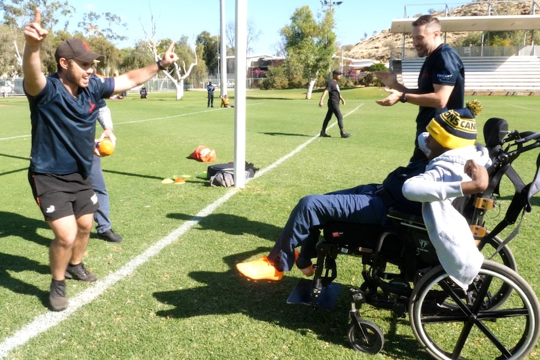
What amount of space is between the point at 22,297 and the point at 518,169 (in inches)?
330

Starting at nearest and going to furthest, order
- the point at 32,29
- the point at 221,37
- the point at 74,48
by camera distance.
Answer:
1. the point at 32,29
2. the point at 74,48
3. the point at 221,37

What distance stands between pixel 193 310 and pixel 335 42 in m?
48.1

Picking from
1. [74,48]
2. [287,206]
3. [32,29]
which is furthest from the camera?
[287,206]

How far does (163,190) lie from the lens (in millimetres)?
7070

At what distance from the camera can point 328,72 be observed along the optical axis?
4775 cm

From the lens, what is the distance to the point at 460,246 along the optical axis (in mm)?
2496

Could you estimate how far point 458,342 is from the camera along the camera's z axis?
9.00 ft

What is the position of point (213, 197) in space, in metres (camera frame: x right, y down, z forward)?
(-0.81, 0.25, 6.55)

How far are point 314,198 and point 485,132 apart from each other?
1.27 meters

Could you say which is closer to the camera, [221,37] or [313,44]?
[221,37]

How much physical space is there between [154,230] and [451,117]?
3.56m

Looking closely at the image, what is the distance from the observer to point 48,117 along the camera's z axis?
336cm

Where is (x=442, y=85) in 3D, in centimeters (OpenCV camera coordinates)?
(151, -82, 396)

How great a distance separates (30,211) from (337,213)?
4658 millimetres

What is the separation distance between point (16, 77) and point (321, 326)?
77.1 meters

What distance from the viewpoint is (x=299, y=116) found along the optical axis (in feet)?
71.5

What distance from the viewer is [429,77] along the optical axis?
4.11 metres

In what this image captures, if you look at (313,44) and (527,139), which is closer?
(527,139)

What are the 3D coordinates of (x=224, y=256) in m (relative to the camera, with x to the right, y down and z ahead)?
(-0.45, 0.75, 4.46)

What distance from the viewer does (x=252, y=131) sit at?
50.8 ft

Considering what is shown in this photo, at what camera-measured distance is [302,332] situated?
318 cm

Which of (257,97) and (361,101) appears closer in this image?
(361,101)
